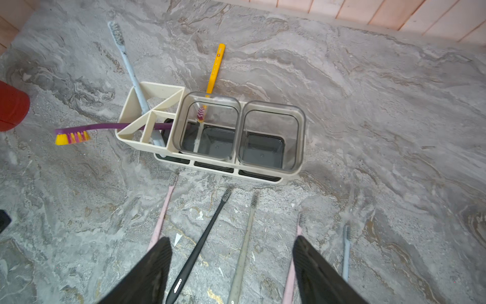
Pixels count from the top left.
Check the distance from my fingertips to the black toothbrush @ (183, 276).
22.6 centimeters
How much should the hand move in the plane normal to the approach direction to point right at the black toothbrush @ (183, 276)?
left: 7.9 centimeters, down: 19.2 centimeters
